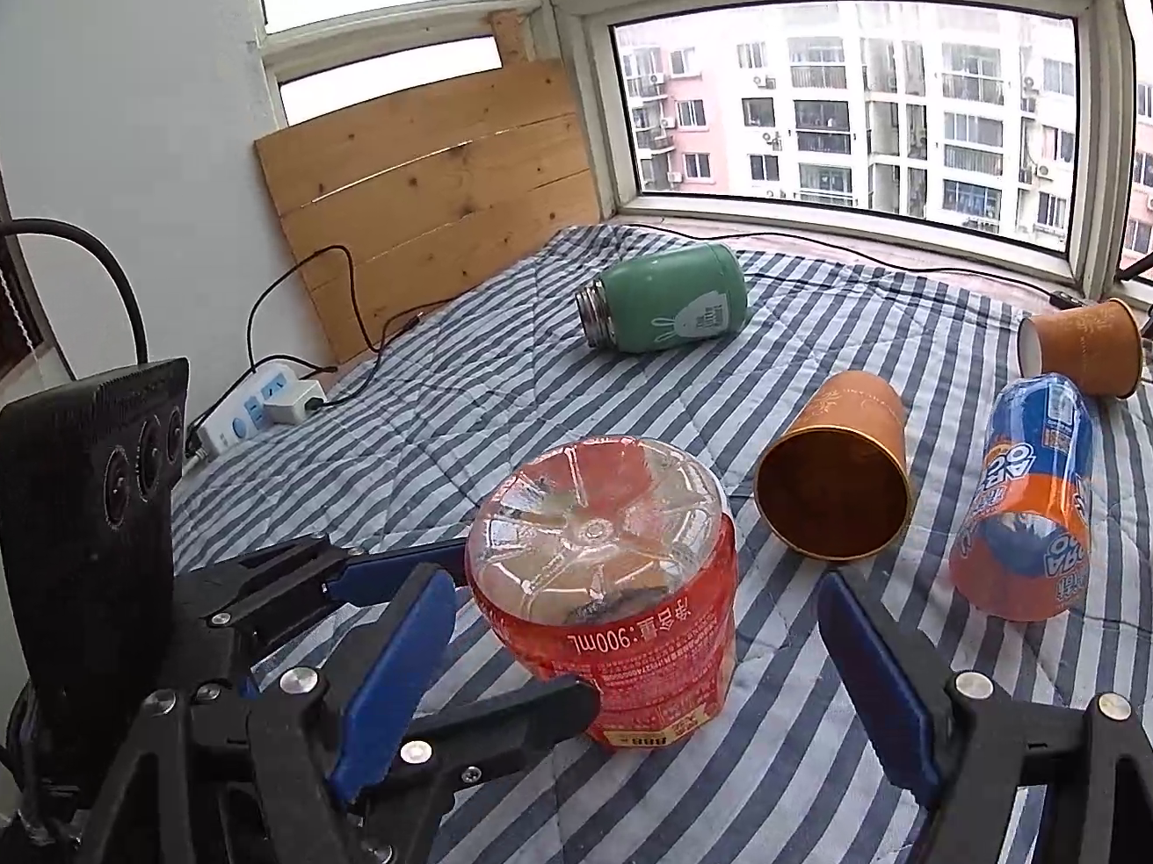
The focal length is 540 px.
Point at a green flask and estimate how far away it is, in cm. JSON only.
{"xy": [663, 299], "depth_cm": 39.7}
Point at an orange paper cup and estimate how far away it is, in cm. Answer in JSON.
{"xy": [835, 484], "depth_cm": 25.5}
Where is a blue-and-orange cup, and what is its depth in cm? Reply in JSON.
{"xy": [1033, 501], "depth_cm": 17.2}
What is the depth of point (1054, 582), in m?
0.17
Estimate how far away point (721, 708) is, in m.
0.19
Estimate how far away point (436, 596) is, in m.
0.10
